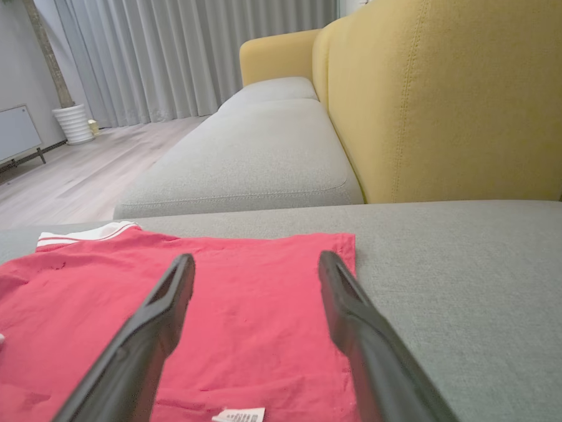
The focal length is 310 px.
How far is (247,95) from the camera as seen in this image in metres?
1.946

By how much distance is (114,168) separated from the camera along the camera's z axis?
2.166 meters

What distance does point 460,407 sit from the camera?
0.615 feet

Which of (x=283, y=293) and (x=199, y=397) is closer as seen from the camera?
(x=199, y=397)

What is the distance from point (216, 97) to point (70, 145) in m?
1.735

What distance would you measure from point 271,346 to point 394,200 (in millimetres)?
439

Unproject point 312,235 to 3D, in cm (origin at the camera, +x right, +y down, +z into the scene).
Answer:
(3.4, 2.8, 34.5)

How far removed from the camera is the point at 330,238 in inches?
13.08

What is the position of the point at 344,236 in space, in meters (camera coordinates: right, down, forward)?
(0.067, 0.027, 0.331)

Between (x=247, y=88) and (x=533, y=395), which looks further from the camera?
(x=247, y=88)

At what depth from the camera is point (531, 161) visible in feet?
1.702

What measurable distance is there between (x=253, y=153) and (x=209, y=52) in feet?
10.873

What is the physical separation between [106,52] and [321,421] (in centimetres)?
443.9

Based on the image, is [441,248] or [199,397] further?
[441,248]

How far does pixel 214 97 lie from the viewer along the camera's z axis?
3735 mm

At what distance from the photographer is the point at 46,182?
203.0cm

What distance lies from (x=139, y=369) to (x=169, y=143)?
2860 millimetres

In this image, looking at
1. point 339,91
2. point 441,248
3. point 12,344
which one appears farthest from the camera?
point 339,91

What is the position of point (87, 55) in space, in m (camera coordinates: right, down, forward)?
(-2.302, -1.864, 3.564)

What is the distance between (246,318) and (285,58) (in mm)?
2785

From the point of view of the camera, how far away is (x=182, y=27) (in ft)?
11.274

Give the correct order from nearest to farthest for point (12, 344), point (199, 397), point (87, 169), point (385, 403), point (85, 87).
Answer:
point (385, 403) → point (199, 397) → point (12, 344) → point (87, 169) → point (85, 87)

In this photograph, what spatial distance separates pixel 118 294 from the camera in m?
0.288
